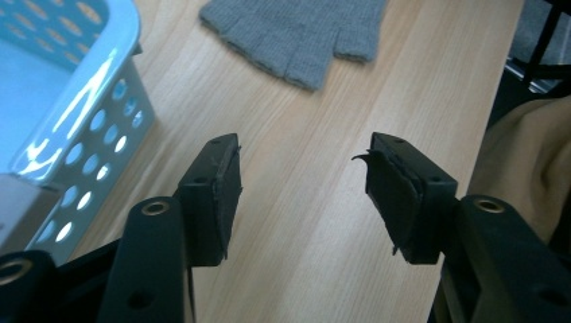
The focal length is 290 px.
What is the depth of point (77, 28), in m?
0.119
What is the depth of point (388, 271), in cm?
16.9
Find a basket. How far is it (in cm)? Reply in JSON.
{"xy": [76, 111], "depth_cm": 8.3}
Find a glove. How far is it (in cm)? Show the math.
Location: (288, 34)
Opposite edges: (229, 45), (376, 45)
Size in the image = 376 − 229 = 147 px
Actual size ≈ 10.0 cm
Distance from the camera = focal length × actual size / size in the image = 290 × 10.0 / 147 = 19.7 cm
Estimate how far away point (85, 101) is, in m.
0.084
